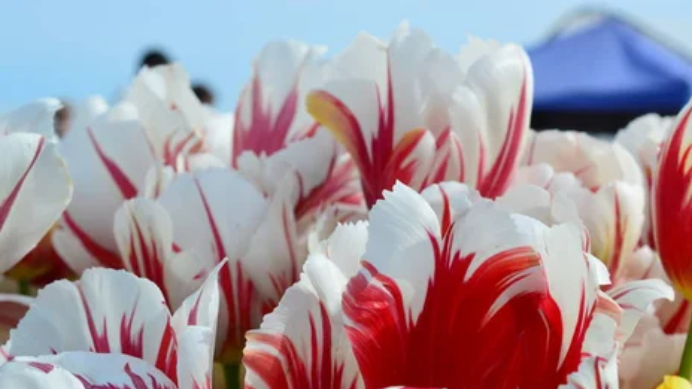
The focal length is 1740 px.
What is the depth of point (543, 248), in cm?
42.7
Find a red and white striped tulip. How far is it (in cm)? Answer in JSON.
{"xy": [445, 350], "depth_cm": 43.2}
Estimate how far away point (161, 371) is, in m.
0.44
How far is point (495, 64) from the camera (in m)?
0.54
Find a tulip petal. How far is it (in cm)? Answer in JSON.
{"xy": [445, 297], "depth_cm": 43.3}
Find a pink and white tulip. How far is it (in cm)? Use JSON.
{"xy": [427, 112], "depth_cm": 56.0}
